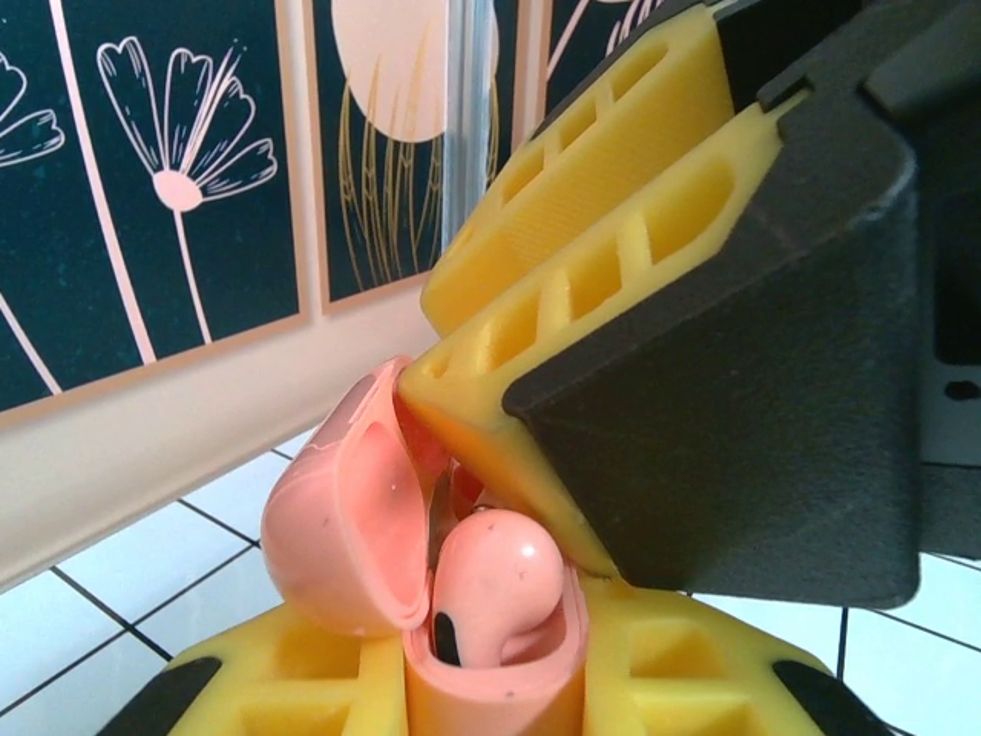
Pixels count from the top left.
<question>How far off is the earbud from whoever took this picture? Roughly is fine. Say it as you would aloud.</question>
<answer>Seven centimetres</answer>
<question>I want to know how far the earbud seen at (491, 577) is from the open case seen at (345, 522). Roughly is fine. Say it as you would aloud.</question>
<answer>Two centimetres</answer>
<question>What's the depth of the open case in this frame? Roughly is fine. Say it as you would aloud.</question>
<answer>Seven centimetres</answer>
